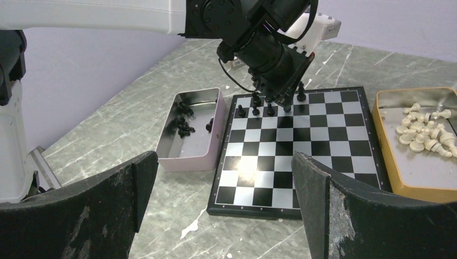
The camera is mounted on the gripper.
Estimate how far from the lens the board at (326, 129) is. Approximately 43.5cm
Give me the side offset to the tan tray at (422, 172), measured from the fingertips. 30.1cm to the right
For alignment with the board, what lateral step should the arm take? 17.9cm to the right
